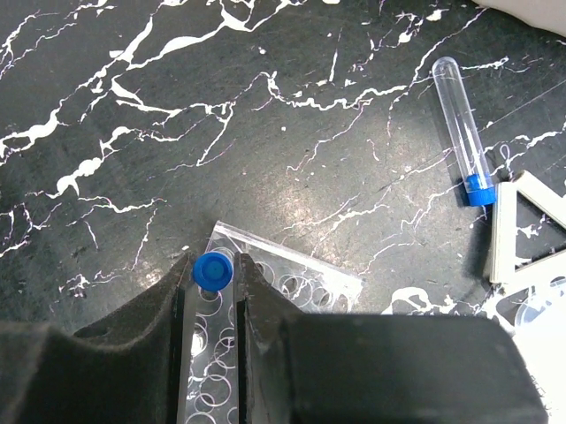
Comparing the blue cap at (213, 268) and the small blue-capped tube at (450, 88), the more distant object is the small blue-capped tube.
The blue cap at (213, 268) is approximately 1.3 cm in width.
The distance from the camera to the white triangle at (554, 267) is 20.6 cm.
